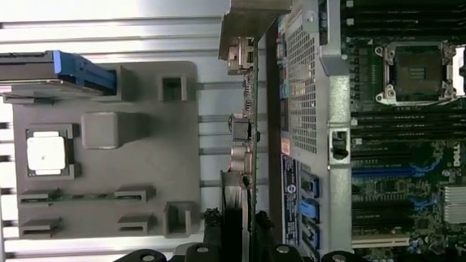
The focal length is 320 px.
[request] Verify: width of the CPU socket at (416, 66) > 0.037 m? (yes/no)
[reply] yes
